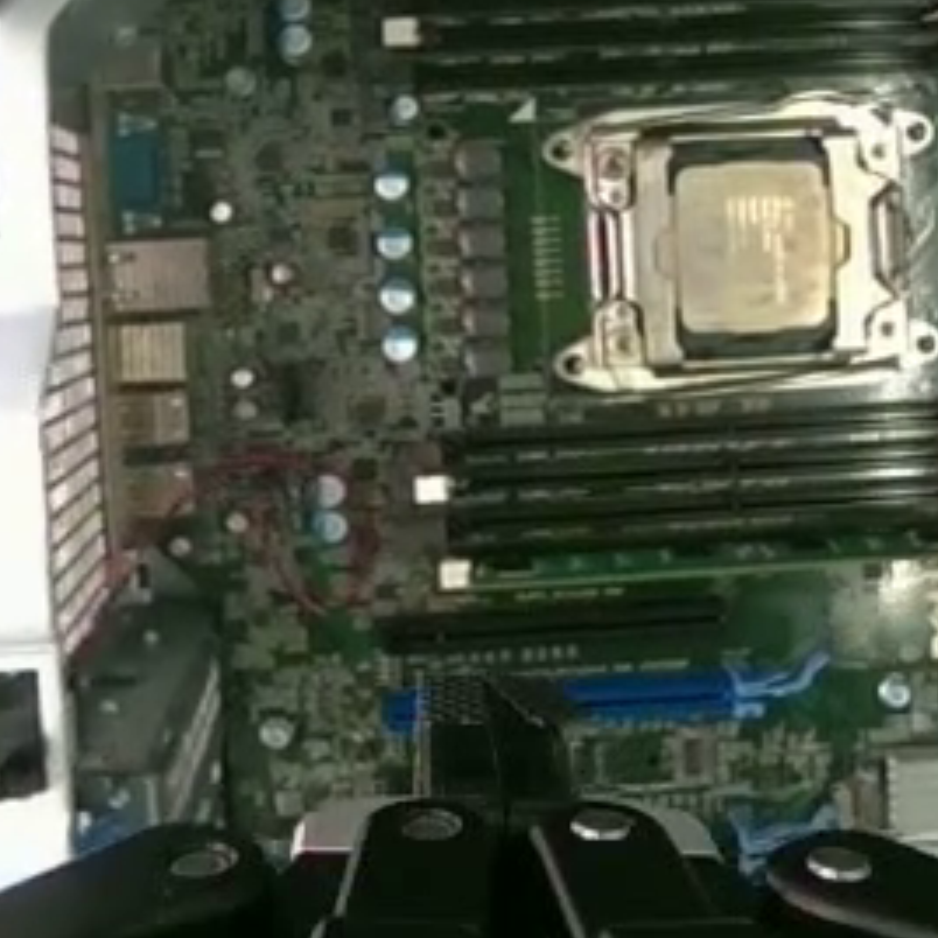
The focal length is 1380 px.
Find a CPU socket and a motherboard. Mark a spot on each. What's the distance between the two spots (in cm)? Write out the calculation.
CPU socket: pixel (747, 225), depth ≈ 35.3 cm
Motherboard: pixel (614, 295), depth ≈ 35.5 cm
Offset across the image ≈ 3.8 cm
Depth offset = 35.5 − 35.3 = 0.2 cm
Distance = √(offset across the image² + depth offset²) = √(3.8² + 0.2²) = 3.8 cm
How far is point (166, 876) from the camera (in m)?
0.099
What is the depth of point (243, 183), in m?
0.355
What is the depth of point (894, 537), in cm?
35.4
